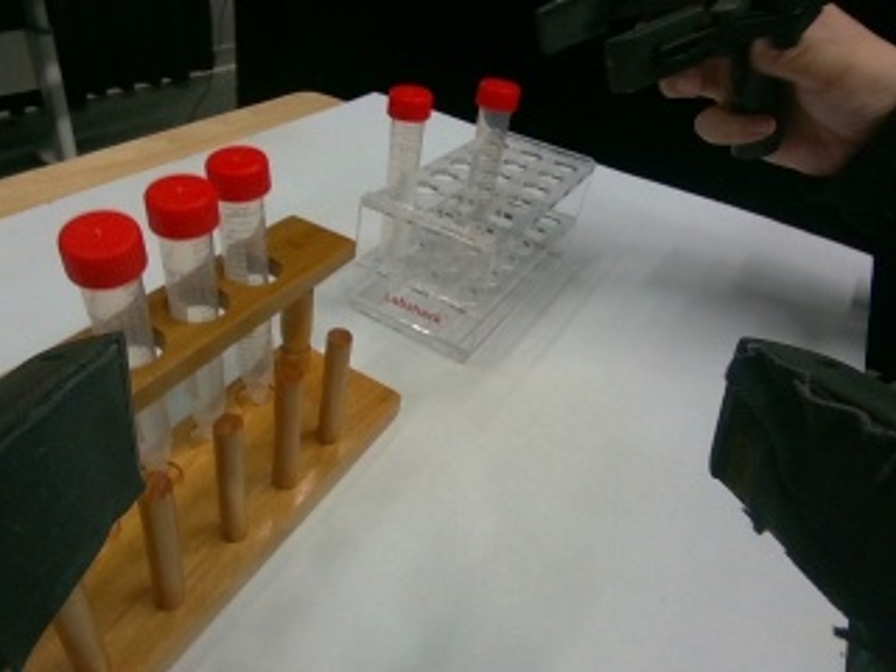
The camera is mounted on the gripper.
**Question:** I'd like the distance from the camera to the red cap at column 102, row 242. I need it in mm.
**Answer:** 153 mm

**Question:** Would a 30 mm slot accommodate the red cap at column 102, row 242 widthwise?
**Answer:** yes

